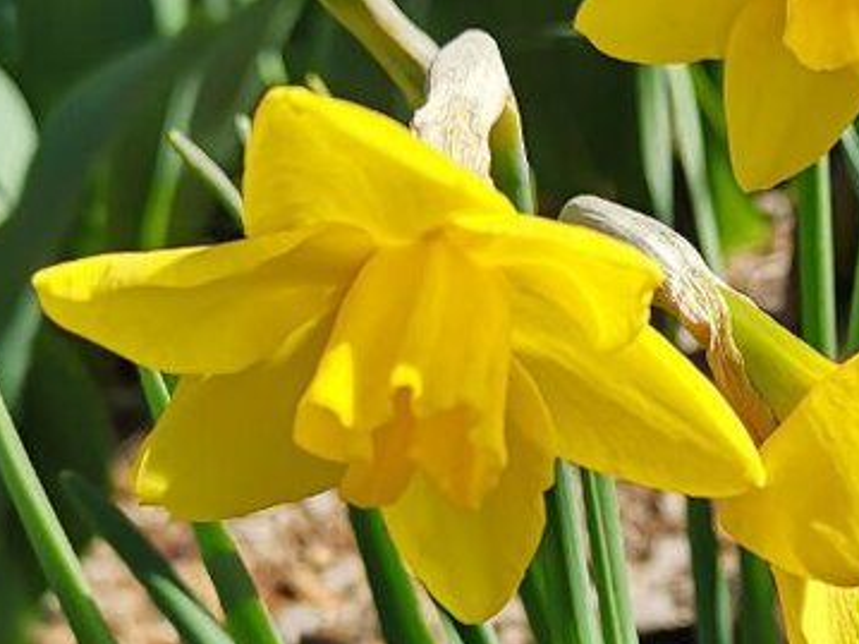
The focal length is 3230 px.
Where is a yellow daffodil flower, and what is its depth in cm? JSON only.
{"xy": [400, 353], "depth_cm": 33.7}
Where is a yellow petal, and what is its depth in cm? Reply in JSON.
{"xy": [199, 298], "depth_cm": 34.1}
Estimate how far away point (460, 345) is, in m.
0.338
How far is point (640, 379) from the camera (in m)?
0.337
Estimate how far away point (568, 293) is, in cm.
33.3
